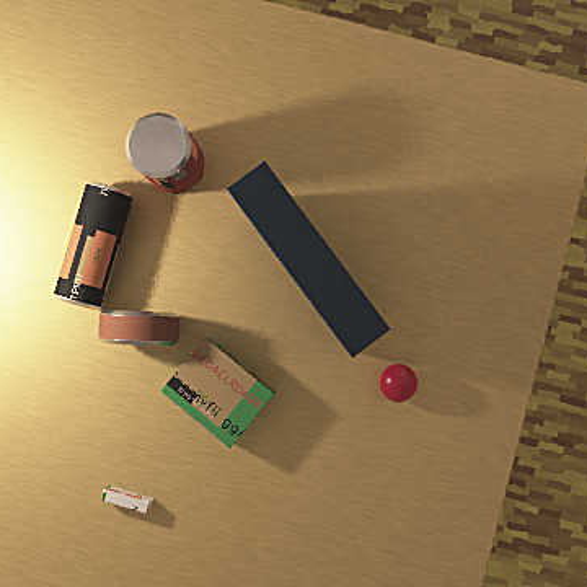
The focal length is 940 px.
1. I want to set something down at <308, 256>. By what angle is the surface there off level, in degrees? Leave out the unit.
0
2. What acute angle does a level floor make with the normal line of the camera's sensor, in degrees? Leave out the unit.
87
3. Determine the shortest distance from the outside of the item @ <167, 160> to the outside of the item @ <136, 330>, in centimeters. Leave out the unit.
13
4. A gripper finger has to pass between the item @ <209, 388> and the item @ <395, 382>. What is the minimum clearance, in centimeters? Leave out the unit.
11
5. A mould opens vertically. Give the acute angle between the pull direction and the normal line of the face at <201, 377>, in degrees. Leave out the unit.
0
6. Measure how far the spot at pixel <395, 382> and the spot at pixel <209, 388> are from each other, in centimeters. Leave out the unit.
20
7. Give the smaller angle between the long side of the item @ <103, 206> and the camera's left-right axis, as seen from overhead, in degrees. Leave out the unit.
74
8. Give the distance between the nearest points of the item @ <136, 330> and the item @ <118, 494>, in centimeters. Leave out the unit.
16
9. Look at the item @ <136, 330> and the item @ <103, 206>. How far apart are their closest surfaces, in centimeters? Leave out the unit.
1
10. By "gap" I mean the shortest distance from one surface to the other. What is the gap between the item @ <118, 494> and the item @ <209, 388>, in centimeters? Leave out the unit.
10
